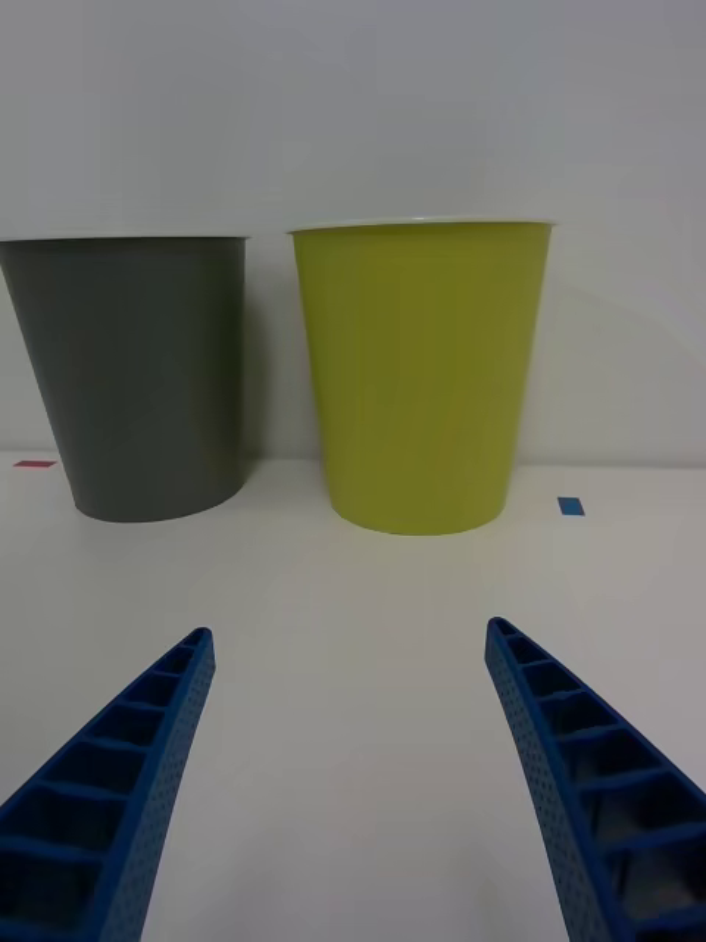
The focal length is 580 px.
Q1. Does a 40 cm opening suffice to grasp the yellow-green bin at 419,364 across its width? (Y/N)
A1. Y

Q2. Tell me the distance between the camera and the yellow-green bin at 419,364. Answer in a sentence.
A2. That's 40.8 cm.

